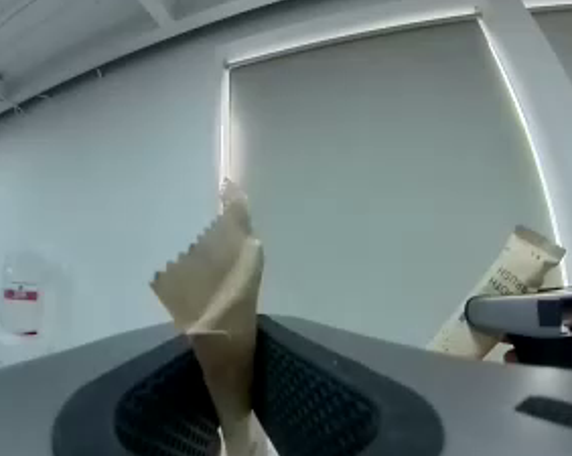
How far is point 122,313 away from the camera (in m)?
1.461

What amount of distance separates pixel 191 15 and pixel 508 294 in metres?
2.003

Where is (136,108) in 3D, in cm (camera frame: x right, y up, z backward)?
(-97.2, 76.9, -173.7)

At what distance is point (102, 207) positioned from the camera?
163.5cm

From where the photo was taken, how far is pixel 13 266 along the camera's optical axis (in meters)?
1.409

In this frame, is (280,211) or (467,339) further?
(280,211)

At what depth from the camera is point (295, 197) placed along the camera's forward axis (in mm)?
1563

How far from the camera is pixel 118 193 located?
5.336 ft

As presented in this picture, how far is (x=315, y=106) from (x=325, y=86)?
0.480 feet

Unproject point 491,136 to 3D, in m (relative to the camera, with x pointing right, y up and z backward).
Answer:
(1.055, 0.418, -1.390)

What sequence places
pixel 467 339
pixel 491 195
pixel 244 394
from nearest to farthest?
1. pixel 244 394
2. pixel 467 339
3. pixel 491 195

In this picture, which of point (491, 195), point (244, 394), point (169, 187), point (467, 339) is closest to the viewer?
point (244, 394)

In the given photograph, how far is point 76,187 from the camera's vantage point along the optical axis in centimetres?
173.6

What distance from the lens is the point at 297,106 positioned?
166.0 centimetres

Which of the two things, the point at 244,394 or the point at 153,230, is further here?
the point at 153,230

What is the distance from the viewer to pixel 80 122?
1.869 metres

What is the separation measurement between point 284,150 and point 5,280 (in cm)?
183.2

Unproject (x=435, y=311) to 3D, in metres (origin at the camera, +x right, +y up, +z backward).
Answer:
(0.657, -0.377, -1.329)

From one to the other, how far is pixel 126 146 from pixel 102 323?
1060mm

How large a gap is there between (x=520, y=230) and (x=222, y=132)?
64.15 inches

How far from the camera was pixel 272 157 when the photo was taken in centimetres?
163.2

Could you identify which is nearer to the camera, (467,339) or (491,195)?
(467,339)

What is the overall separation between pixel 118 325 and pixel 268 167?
116.5 cm
